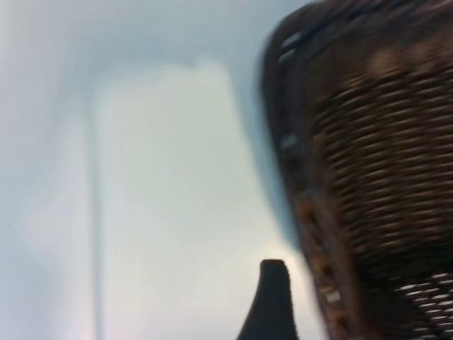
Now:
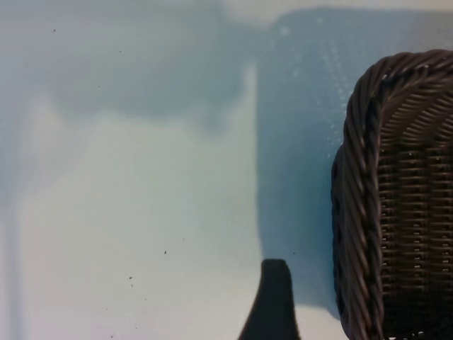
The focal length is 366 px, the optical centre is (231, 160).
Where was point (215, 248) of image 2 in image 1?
out of view
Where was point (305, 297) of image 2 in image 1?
out of view
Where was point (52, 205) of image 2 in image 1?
out of view
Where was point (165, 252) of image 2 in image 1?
out of view
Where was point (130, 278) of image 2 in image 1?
out of view
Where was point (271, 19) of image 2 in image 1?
out of view
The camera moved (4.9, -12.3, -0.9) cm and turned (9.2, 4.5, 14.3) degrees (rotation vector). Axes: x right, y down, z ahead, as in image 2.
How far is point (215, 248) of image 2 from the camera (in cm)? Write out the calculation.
Same point in image 1: out of view, so can't triangulate
Depth: about 17.1 cm
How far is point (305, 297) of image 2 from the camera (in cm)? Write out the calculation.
Same point in image 1: out of view, so can't triangulate
Depth: about 17.7 cm
